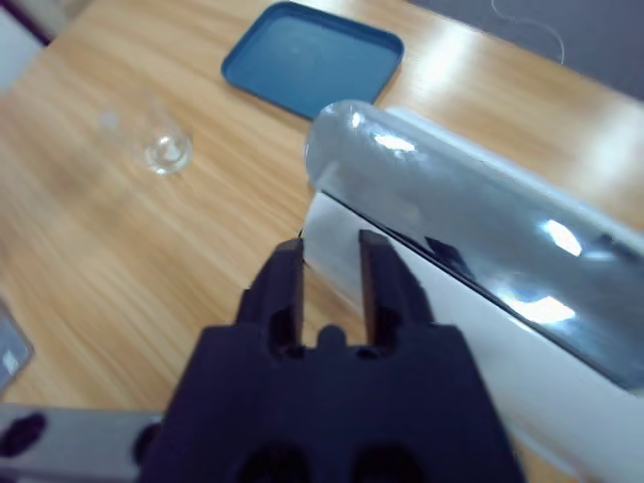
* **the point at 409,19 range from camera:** 43.8 centimetres
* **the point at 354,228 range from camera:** 13.6 centimetres
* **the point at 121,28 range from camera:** 52.1 centimetres
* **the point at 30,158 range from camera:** 46.4 centimetres
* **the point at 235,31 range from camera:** 47.8 centimetres
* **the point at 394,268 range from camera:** 9.1 centimetres
